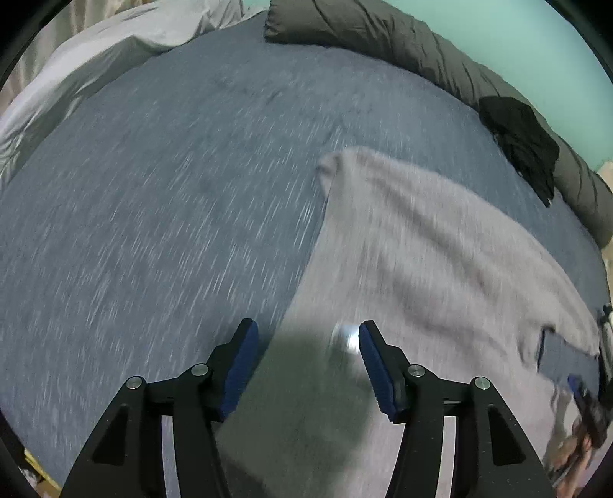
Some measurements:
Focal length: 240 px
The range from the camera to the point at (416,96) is 16in.
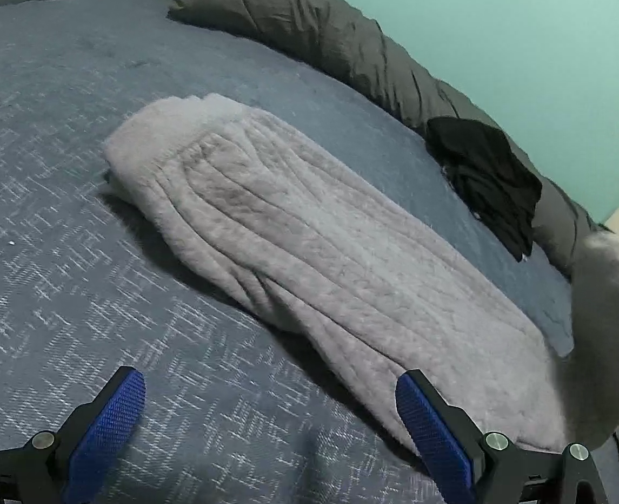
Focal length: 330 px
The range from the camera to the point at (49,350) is 4in.
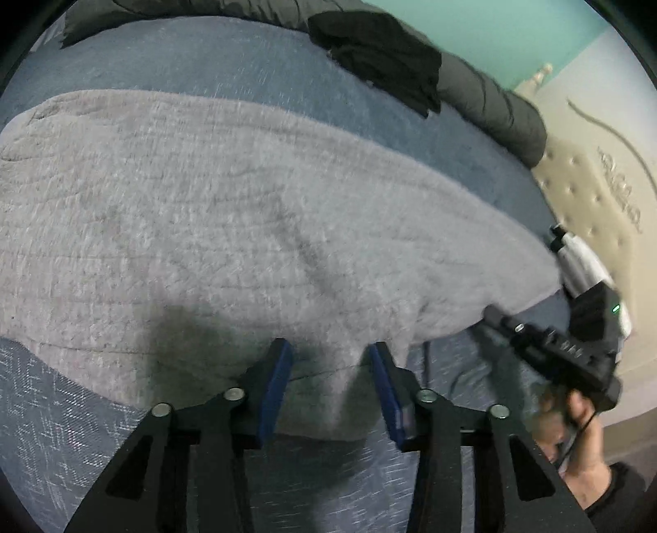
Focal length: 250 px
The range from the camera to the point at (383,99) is 16in.
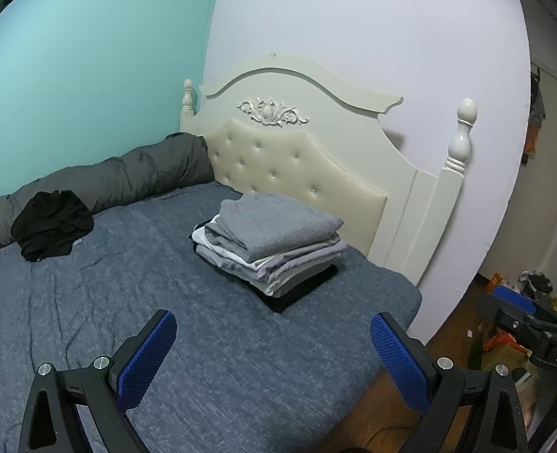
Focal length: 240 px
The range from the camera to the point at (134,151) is 37in.
